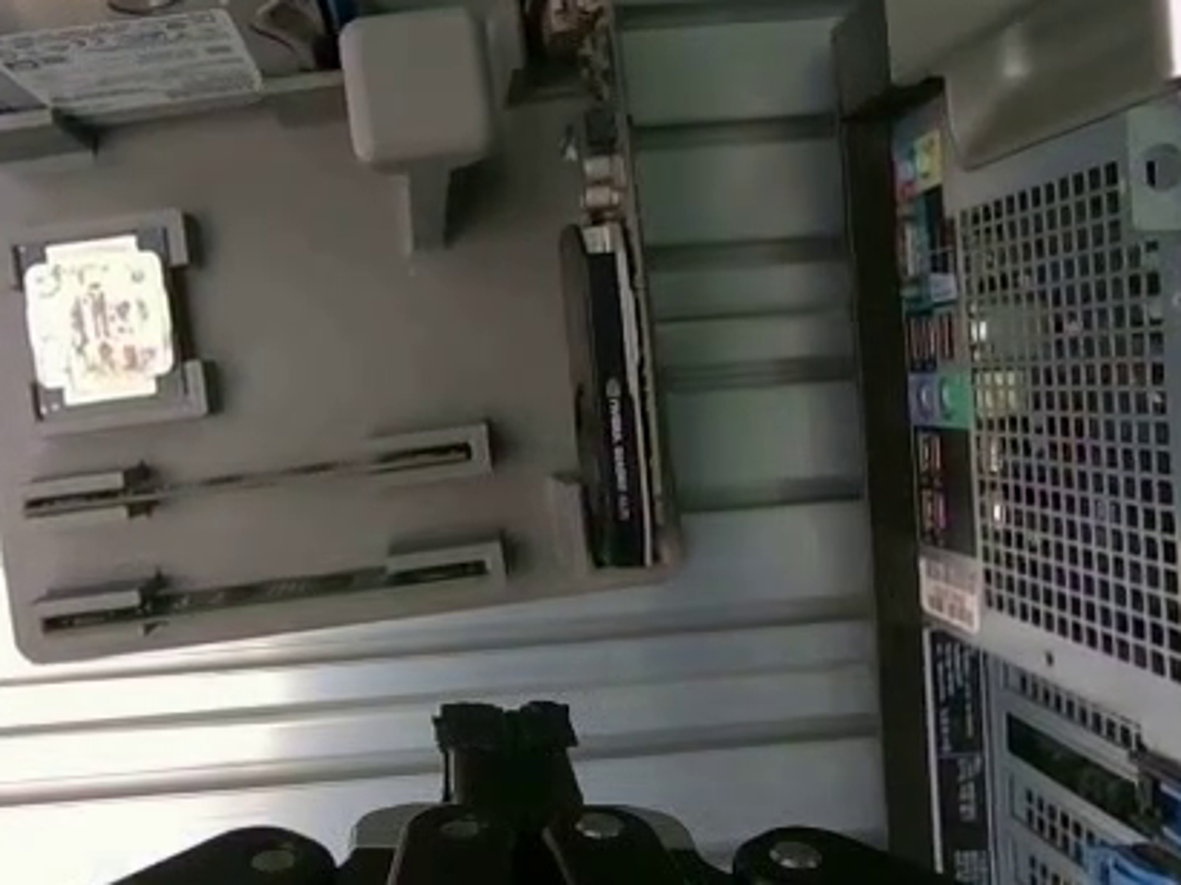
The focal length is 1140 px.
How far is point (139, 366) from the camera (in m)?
0.347
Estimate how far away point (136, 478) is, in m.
0.351
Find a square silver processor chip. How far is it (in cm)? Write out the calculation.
Location: (99, 311)
Edge pixels: (89, 239), (109, 402)
Apparent size = √((109 − 89)² + (402 − 239)²) = 164 px
Actual size ≈ 5.0 cm
Depth = focal length × actual size / apparent size = 1140 × 5.0 / 164 = 34.8 cm
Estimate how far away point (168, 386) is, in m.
0.349
